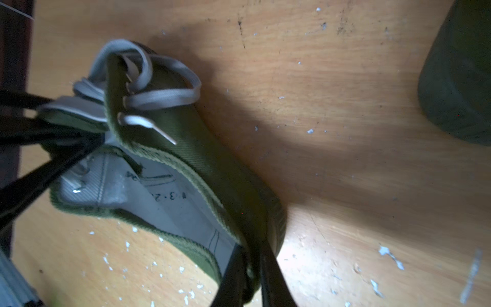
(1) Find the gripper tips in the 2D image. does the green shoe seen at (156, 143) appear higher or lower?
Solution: higher
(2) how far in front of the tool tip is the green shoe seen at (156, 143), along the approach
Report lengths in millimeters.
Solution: 43
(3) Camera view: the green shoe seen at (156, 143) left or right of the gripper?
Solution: left
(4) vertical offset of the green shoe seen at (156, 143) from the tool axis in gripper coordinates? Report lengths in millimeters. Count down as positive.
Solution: -41
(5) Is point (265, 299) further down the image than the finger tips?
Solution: yes
